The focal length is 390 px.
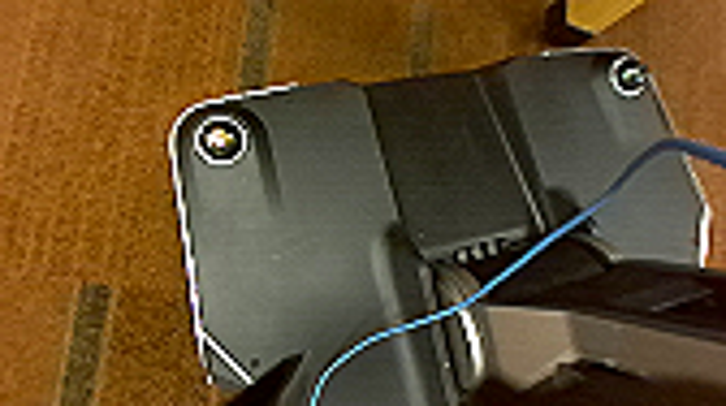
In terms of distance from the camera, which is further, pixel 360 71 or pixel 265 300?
pixel 360 71

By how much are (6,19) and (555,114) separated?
0.882 metres

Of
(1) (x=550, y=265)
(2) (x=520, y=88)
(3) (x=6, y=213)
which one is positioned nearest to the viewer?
(1) (x=550, y=265)

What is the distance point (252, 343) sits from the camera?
0.387 m

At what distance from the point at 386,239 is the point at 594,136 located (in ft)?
1.041

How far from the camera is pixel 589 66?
1.756ft

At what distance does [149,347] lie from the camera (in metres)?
0.641

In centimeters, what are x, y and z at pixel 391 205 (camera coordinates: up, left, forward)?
(-0.2, -3.2, 44.3)

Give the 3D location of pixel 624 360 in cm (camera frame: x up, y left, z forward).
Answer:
(-8.7, -14.5, 21.5)

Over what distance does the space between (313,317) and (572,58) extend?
1.576 feet

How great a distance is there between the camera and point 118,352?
24.91 inches

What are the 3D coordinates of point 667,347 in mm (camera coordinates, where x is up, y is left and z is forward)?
(-72, -152, 195)

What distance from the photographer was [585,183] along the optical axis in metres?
0.494

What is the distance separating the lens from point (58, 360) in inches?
24.27

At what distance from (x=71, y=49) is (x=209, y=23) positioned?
233mm

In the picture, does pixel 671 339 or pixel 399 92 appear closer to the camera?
pixel 671 339

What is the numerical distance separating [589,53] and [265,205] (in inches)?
18.98

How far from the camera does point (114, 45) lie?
2.238ft

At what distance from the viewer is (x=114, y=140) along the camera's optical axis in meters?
0.665

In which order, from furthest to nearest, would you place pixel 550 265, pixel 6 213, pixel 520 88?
pixel 6 213 > pixel 520 88 > pixel 550 265

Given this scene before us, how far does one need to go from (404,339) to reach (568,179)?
0.953 feet

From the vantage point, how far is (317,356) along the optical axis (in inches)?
15.23
